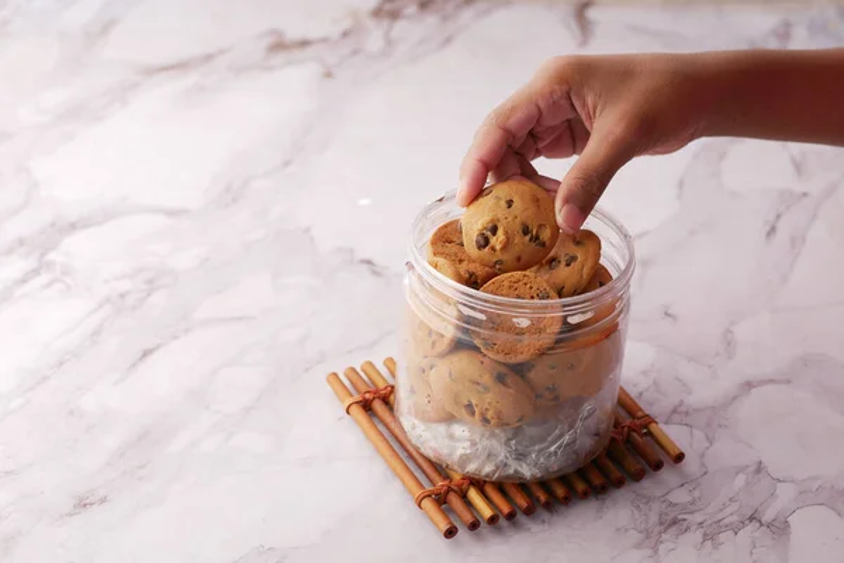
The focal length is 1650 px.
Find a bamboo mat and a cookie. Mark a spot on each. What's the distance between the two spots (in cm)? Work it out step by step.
Bamboo mat: at (484, 496), depth ≈ 78.4 cm
Cookie: at (481, 390), depth ≈ 75.1 cm
Offset in the image plane ≈ 5.3 cm
Depth offset = 78.4 − 75.1 = 3.3 cm
Total distance = √(offset in the image plane² + depth offset²) = √(5.3² + 3.3²) = 6.2 cm
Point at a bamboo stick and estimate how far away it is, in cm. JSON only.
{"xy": [393, 459], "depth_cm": 79.6}
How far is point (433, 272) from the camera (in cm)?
76.4
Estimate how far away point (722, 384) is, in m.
0.854
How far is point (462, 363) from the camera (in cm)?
75.7
